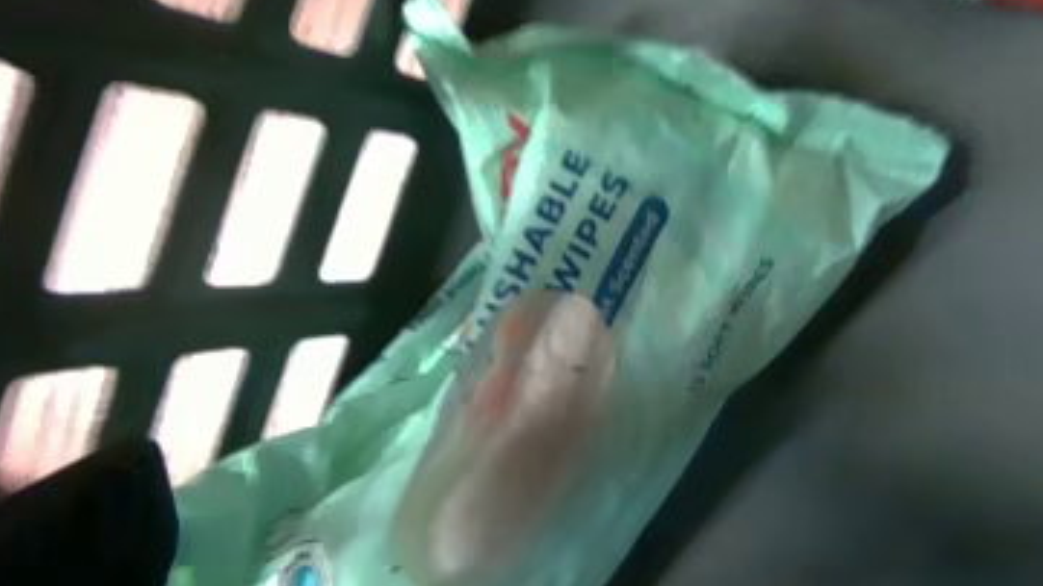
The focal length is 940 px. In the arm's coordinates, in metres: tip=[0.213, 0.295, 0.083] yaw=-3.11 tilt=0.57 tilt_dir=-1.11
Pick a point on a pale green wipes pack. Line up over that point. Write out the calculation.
Pale green wipes pack: pixel (559, 368)
Going straight down, the gripper lands at: (680, 422)
Offset right in the image ≈ -0.015 m
Offset up in the image ≈ 0.008 m
Image right, in the arm's axes = (cos(yaw), sin(yaw)) = (cos(-3.11), sin(-3.11)) = (-1.000, -0.032)
Image up, in the arm's axes = (-sin(yaw), cos(yaw)) = (0.032, -1.000)
Move = offset right × image right + offset up × image up = -0.015 × (-1.000, -0.032) + 0.008 × (0.032, -1.000) = (0.015, -0.008) m
Goal = tip + move = (0.213, 0.295) + (0.015, -0.008) = (0.228, 0.287) m
Distance to move = √(0.015² + (-0.008)²) = 0.017 m
Lined up to begin with (within 0.02 m)? 0.017 < 0.02, so yes
